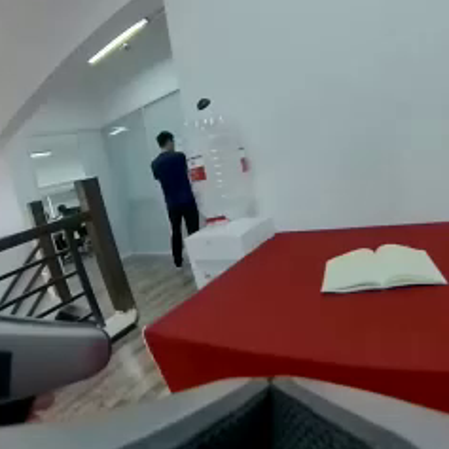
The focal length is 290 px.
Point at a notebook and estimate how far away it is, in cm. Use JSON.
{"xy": [383, 266], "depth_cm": 70.6}
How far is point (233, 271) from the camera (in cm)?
96.9
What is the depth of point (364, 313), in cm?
57.2
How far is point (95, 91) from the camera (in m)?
4.434
